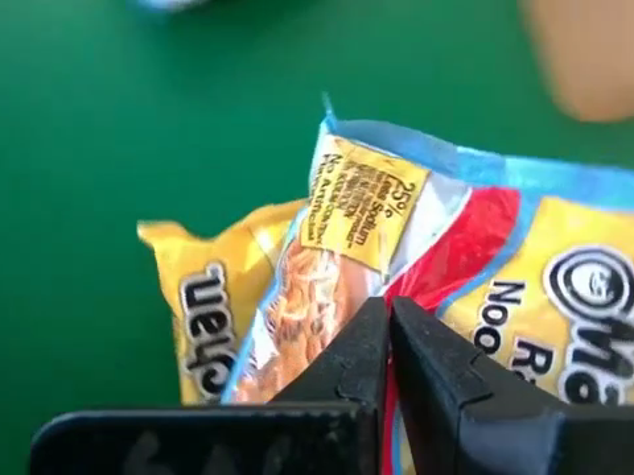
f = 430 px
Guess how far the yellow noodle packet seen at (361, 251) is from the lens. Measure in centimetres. I'd estimate 11.2 centimetres.
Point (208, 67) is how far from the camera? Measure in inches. The camera is 7.5 inches from point (208, 67).
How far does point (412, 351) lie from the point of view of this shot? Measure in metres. 0.079 metres, roughly.
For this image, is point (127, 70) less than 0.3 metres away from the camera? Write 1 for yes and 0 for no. 1
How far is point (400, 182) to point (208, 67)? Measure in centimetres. My estimate is 11.9 centimetres.
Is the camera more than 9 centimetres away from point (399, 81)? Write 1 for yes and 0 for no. 1
